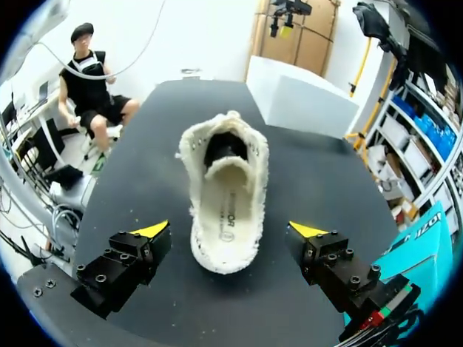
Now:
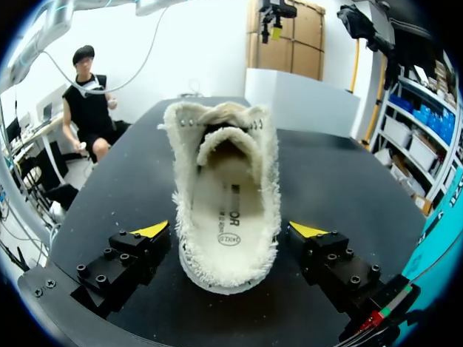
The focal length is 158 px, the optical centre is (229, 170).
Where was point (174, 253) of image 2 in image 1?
[185, 244]
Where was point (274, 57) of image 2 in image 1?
[279, 43]
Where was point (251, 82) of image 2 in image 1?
[253, 71]
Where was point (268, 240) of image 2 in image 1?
[253, 242]
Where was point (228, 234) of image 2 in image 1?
[226, 233]
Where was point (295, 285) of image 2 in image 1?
[270, 271]
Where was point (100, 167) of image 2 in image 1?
[110, 164]
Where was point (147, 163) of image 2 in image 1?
[155, 161]
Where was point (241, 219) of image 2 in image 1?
[236, 221]
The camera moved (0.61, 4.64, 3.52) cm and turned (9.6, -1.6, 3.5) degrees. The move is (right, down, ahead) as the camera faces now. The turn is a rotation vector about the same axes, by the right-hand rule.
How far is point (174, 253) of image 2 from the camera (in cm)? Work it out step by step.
In image 1: (185, 244)
Lens distortion: too large to triangulate
Depth by eye ≈ 11.8 cm
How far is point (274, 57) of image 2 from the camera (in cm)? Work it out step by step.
In image 1: (279, 43)
Lens distortion: too large to triangulate
Depth by eye ≈ 110.7 cm
